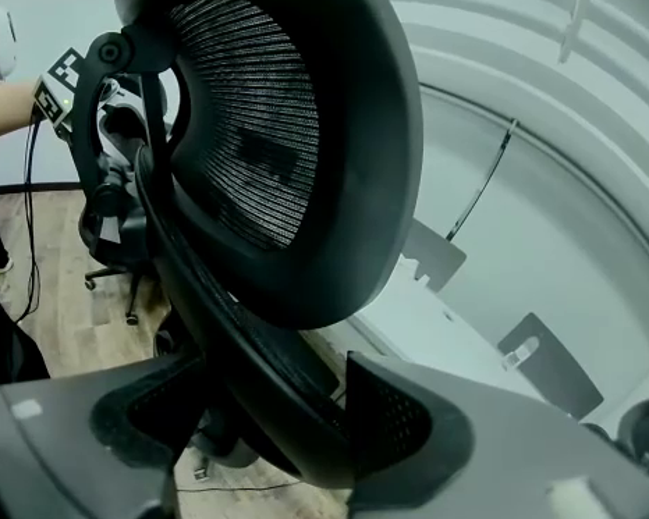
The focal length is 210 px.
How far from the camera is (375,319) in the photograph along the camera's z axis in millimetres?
671

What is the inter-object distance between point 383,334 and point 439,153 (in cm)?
114.1

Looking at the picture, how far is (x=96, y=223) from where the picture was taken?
57.6 cm

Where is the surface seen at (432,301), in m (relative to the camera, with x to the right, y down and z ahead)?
(0.520, 0.197, 0.985)

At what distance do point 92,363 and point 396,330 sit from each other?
130.4 centimetres

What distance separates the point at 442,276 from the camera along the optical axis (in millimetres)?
980

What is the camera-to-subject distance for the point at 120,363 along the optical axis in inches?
25.14

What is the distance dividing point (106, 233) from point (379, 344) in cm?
111.6

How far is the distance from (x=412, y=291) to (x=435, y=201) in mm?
627

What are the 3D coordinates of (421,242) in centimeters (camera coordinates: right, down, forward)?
(47.3, -7.9, 101.6)

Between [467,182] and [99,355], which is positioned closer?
[99,355]

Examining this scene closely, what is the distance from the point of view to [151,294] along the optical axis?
1.017 meters

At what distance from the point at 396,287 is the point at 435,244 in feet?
0.961

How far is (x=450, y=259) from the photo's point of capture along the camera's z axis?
947 millimetres

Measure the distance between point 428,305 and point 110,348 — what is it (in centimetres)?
153.1

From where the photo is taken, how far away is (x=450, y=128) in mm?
1097

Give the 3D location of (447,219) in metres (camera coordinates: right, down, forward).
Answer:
(0.750, -0.236, 1.222)

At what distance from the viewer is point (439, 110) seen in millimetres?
1102

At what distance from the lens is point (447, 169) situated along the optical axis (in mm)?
1162
